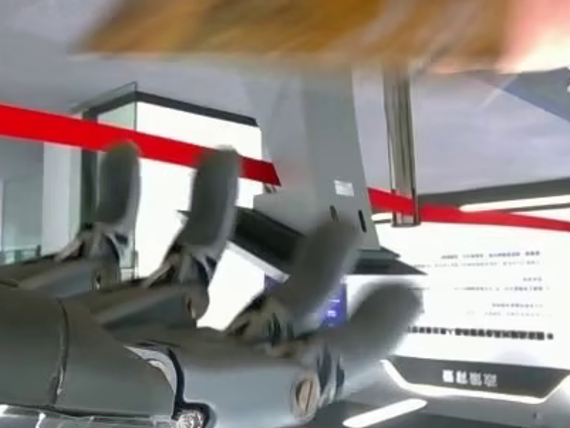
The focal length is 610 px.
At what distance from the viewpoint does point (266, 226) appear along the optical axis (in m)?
1.237

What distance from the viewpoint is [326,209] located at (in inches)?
48.81

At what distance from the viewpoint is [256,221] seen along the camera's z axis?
49.08 inches

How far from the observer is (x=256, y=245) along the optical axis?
1219mm

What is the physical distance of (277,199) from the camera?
4.155 ft
